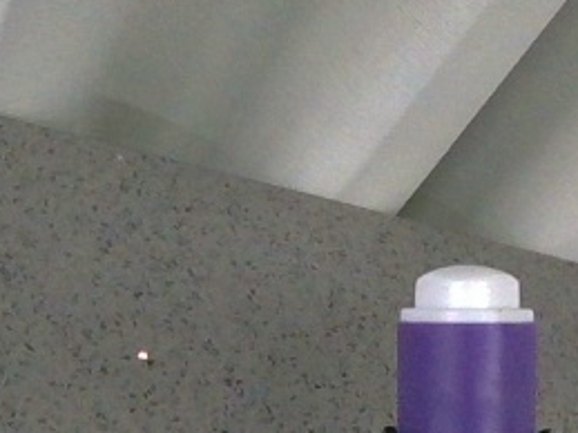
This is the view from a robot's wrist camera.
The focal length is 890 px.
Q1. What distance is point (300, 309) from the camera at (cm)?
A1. 34.6 centimeters

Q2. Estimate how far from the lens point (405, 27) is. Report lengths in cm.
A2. 34.3 centimeters

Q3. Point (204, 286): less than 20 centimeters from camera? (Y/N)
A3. N

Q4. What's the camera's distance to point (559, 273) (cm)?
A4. 45.9 centimeters

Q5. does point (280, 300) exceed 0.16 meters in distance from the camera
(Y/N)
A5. Y

